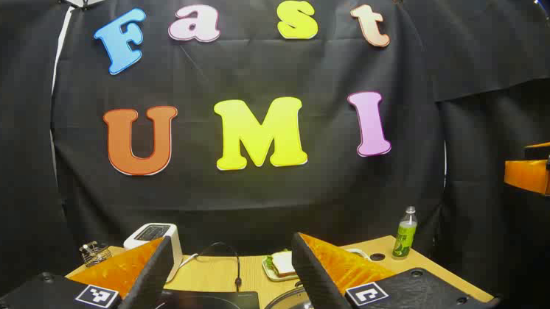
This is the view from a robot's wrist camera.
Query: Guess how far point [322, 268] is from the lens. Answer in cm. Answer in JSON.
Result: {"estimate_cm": 10.5}
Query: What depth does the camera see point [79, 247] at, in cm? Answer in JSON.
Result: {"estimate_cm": 69.0}
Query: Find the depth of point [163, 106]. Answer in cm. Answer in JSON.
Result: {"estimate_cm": 80.6}
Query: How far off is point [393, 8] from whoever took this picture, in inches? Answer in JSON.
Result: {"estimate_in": 37.4}
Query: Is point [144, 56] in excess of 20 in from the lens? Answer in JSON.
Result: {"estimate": true}
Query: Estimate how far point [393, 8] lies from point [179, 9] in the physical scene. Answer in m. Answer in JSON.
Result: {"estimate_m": 1.136}
